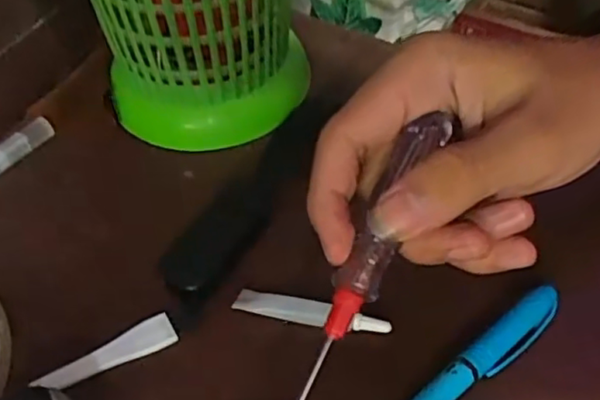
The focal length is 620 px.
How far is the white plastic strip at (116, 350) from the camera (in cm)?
26.8
